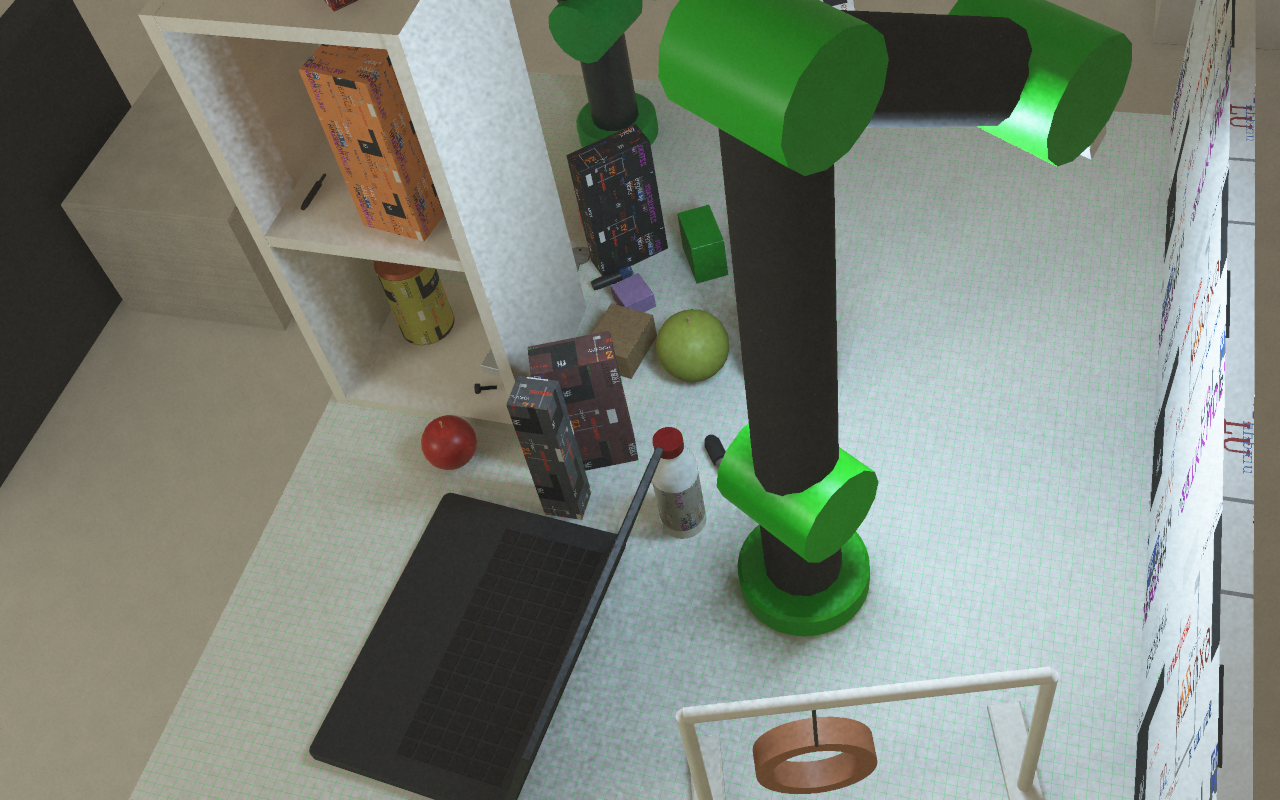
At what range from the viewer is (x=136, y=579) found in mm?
2574

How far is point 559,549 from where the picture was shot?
4.587 ft

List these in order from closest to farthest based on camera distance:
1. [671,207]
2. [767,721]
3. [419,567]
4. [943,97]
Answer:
1. [943,97]
2. [767,721]
3. [419,567]
4. [671,207]

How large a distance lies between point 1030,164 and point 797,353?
792 millimetres

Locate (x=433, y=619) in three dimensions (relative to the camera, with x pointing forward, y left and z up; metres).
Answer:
(1.368, 0.212, -0.225)

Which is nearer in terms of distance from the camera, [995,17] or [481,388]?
[995,17]

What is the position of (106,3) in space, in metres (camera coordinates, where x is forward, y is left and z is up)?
(3.827, 1.530, 1.137)

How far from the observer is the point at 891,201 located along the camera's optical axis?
5.446 ft

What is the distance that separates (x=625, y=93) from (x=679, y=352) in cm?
42.7

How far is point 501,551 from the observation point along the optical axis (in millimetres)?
1406

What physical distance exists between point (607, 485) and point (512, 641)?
0.211m

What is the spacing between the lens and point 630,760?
1.259m

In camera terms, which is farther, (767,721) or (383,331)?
(383,331)

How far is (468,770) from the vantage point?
126.1 cm

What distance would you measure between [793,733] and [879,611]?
25.3cm

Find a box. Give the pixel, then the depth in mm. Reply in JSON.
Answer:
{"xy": [628, 336], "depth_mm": 1531}

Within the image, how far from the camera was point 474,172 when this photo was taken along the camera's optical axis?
4.124ft

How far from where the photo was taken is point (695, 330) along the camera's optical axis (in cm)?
147.5
